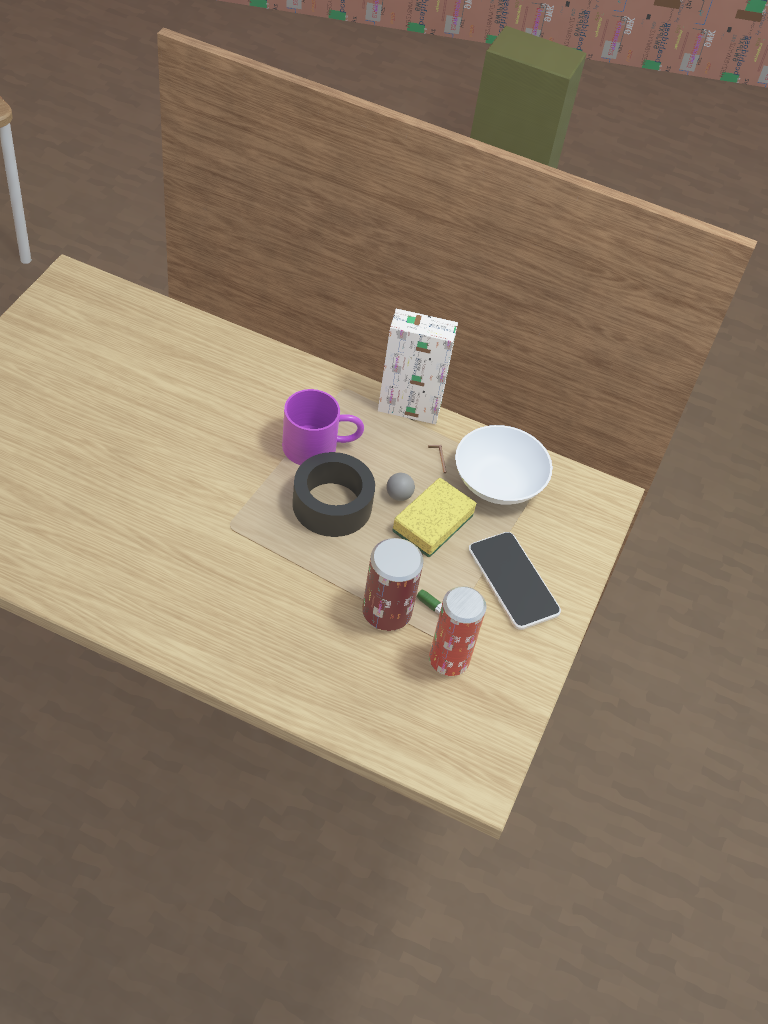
- Guess how far the mug at pixel (x=314, y=416) is from the lens.
- 179 cm
- Guess how far the bowl at pixel (x=503, y=464) is from the lens.
- 180 cm
- Guess how far the plug at pixel (x=429, y=601) is from the lens.
- 163 cm
- Guess how far the point at (x=421, y=379) is from the lens.
- 177 cm
- Guess how far the can at pixel (x=457, y=630) is from the lens.
- 149 cm
- Guess how far the point at (x=684, y=570) is from the lens.
- 292 cm
